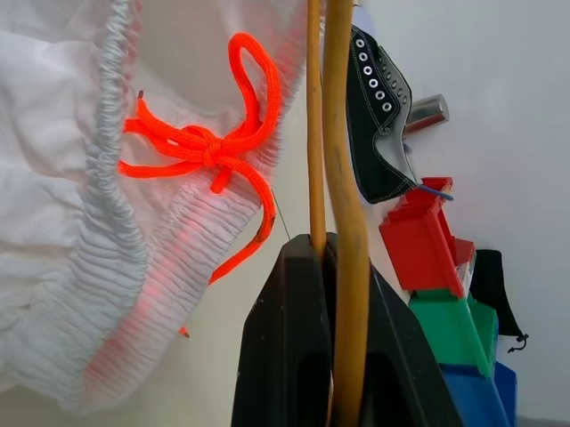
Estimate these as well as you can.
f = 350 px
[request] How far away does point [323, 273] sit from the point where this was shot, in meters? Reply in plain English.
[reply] The estimated depth of point [323, 273] from the camera is 0.077 m.
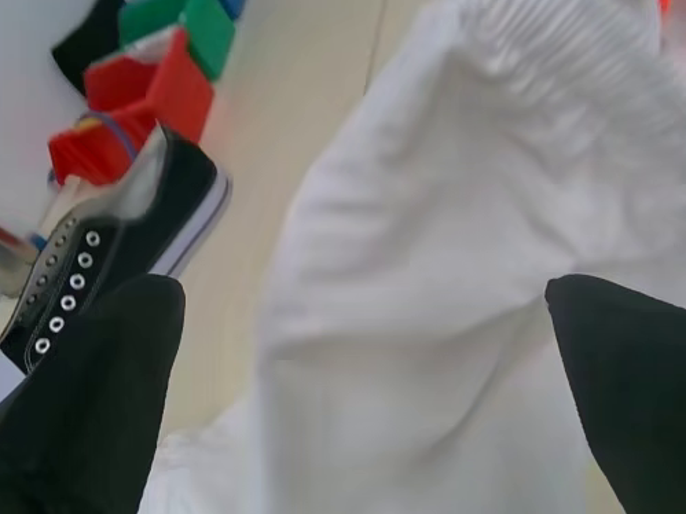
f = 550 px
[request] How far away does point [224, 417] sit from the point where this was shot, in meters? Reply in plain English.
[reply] The estimated depth of point [224, 417] from the camera is 0.311 m.
